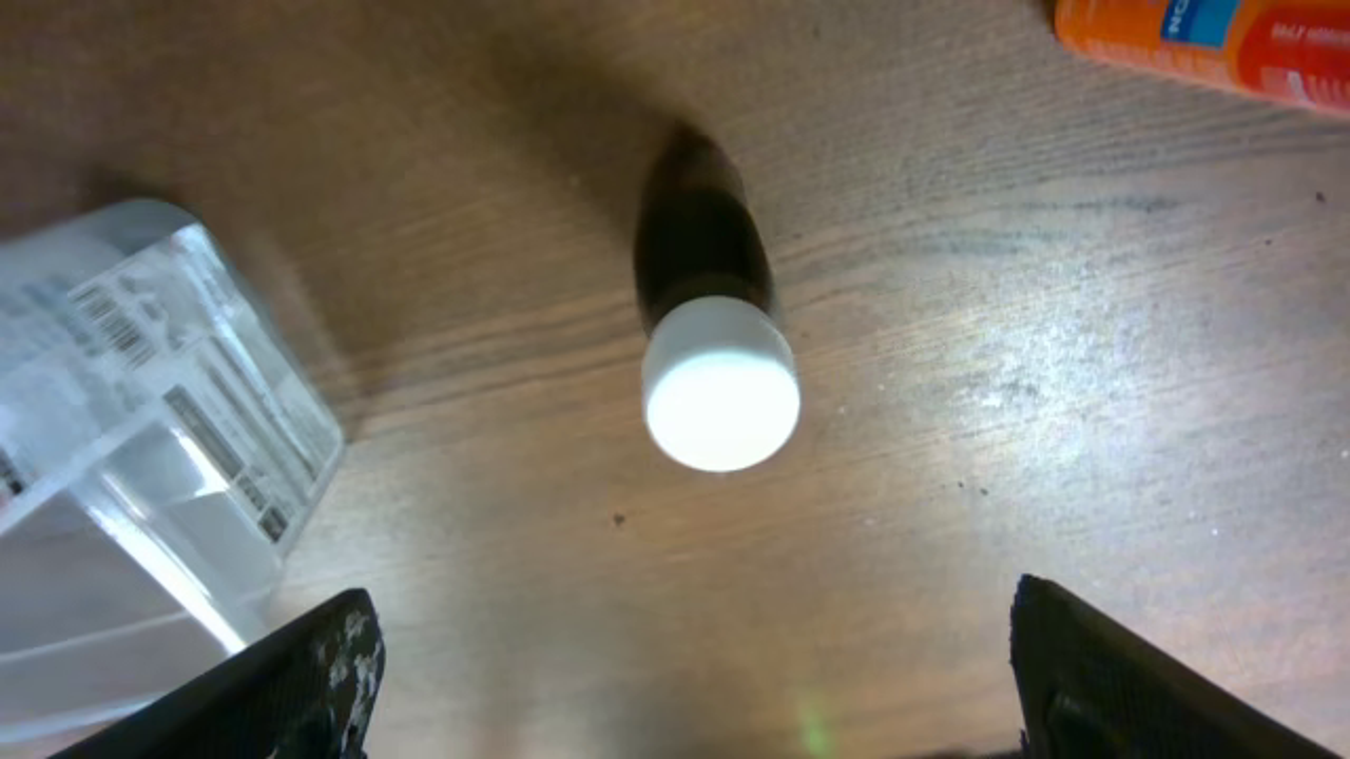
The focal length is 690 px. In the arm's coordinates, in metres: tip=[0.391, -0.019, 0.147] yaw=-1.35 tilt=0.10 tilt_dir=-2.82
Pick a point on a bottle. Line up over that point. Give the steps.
Bottle: at (720, 372)
Going straight down, the gripper lands at: (667, 444)
Gap right in the image: about 0.010 m
Gap up in the image: about 0.016 m
Image right, in the arm's axes = (cos(yaw), sin(yaw)) = (cos(-1.35), sin(-1.35)) = (0.219, -0.976)
Image up, in the arm's axes = (-sin(yaw), cos(yaw)) = (0.976, 0.219)
Move = gap right * image right + gap up * image up = 0.010 * (0.219, -0.976) + 0.016 * (0.976, 0.219) = (0.018, -0.006) m
Target = tip + move = (0.391, -0.019) + (0.018, -0.006) = (0.409, -0.025) m
Length of the move = sqrt(0.018^2 + (-0.006)^2) = 0.019 m
Lined up to begin with (within 0.02 m)? 0.019 < 0.02, so yes
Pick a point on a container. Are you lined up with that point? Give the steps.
Container: at (171, 435)
Going straight down, the gripper lands at: (667, 444)
Gap right in the image: about -0.131 m
Gap up in the image: about -0.026 m
Image right, in the arm's axes = (cos(yaw), sin(yaw)) = (cos(-1.35), sin(-1.35)) = (0.219, -0.976)
Image up, in the arm's axes = (-sin(yaw), cos(yaw)) = (0.976, 0.219)
Move = gap right * image right + gap up * image up = -0.131 * (0.219, -0.976) + (-0.026) * (0.976, 0.219) = (-0.054, 0.122) m
Target = tip + move = (0.391, -0.019) + (-0.054, 0.122) = (0.337, 0.103) m
Length of the move = sqrt((-0.054)^2 + 0.122^2) = 0.133 m
Lined up (within 0.02 m)? 0.133 >= 0.02, so no
